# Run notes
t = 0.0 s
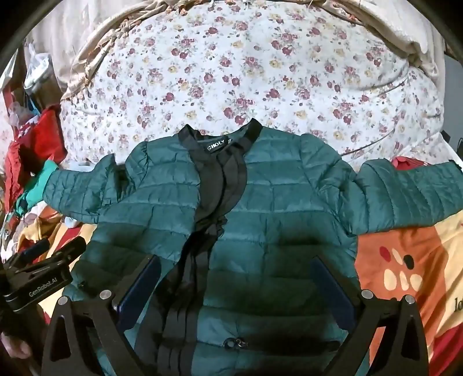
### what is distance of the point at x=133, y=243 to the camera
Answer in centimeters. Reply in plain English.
From where the picture was taken, the point at x=133, y=243 is about 24.3 cm away.

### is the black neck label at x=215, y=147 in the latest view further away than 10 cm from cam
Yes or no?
yes

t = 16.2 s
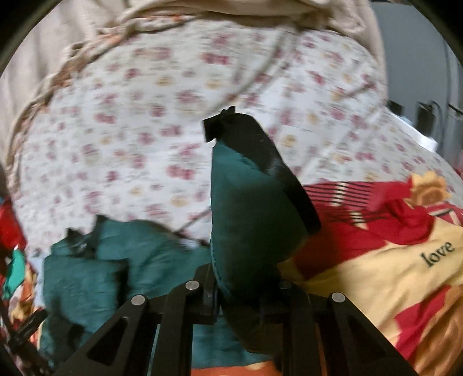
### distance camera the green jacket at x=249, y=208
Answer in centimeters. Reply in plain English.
From where the picture was taken, the green jacket at x=249, y=208 is about 5.8 cm away.

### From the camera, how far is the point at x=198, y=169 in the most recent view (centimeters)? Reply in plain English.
Seen from the camera, the point at x=198, y=169 in the most recent view lies at a depth of 28.2 cm.

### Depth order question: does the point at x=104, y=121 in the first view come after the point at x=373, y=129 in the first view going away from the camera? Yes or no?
yes

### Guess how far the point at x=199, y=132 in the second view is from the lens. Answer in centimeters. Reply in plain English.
Seen from the camera, the point at x=199, y=132 in the second view lies at a depth of 28.1 cm.

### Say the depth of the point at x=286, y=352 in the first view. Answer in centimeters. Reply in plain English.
The point at x=286, y=352 in the first view has a depth from the camera of 12.7 cm.

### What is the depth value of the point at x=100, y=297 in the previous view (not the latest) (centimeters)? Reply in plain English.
The depth at the point at x=100, y=297 in the previous view (not the latest) is 5.8 cm.

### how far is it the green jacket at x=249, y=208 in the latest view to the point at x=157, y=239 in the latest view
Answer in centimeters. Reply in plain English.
Taking depth into account, the green jacket at x=249, y=208 in the latest view and the point at x=157, y=239 in the latest view are 21.2 cm apart.

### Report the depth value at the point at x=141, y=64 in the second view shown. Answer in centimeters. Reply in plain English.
The point at x=141, y=64 in the second view shown sits 22.7 cm from the camera.

